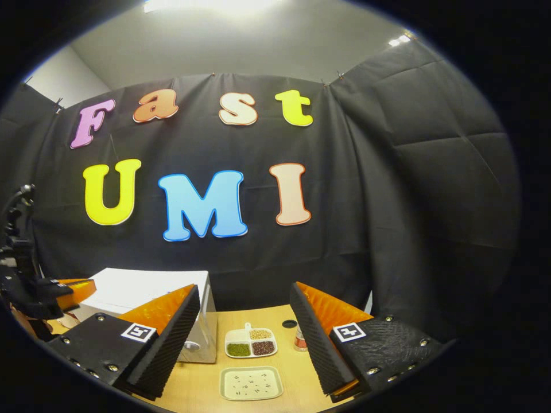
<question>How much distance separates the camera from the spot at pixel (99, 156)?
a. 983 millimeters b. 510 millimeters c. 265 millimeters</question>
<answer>b</answer>
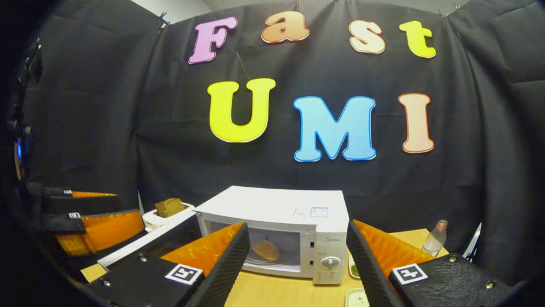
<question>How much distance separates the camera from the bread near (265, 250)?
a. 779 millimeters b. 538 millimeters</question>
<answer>b</answer>
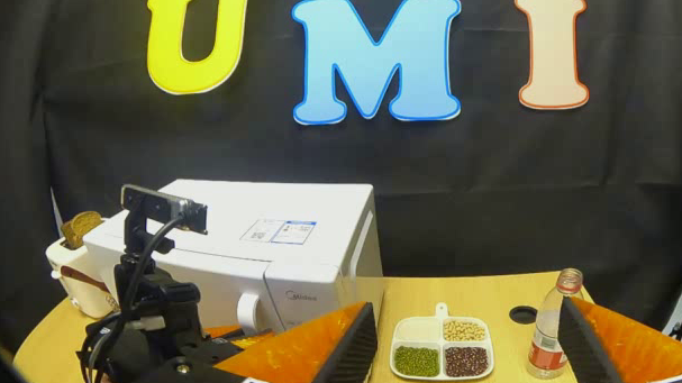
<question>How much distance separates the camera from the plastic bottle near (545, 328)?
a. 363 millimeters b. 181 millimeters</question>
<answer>a</answer>
